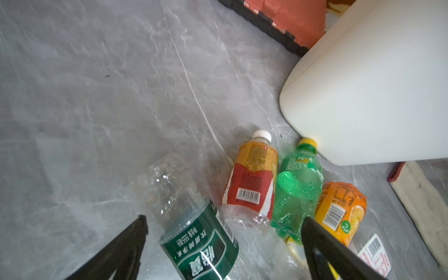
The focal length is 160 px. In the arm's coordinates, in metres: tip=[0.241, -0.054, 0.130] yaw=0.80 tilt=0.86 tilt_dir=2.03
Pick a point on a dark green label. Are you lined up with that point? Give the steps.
Dark green label: pixel (194, 230)
Going straight down, the gripper lands at: (197, 218)
Offset right in the image ≈ -0.002 m
Offset up in the image ≈ -0.009 m
Image right, in the arm's axes = (cos(yaw), sin(yaw)) = (cos(0.80), sin(0.80)) = (0.697, 0.717)
Image up, in the arm's axes = (-sin(yaw), cos(yaw)) = (-0.717, 0.697)
Move = offset right × image right + offset up × image up = -0.002 × (0.697, 0.717) + (-0.009) × (-0.717, 0.697) = (0.005, -0.008) m
New position = tip + move = (0.241, -0.054) + (0.005, -0.008) = (0.246, -0.062) m
Distance to move = √(0.005² + (-0.008)²) = 0.009 m
Lined up (within 0.02 m)? 0.009 < 0.02, so yes
